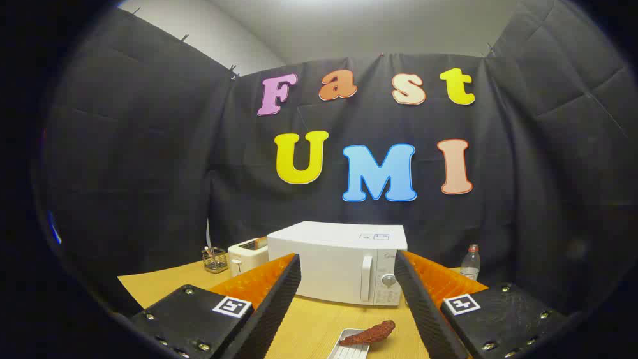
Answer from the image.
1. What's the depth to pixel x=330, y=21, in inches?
71.8in
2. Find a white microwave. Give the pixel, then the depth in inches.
x=337, y=261, 19.9in
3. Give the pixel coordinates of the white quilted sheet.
No white quilted sheet visible
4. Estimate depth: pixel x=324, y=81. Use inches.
45.0in
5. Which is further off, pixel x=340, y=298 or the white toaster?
The white toaster
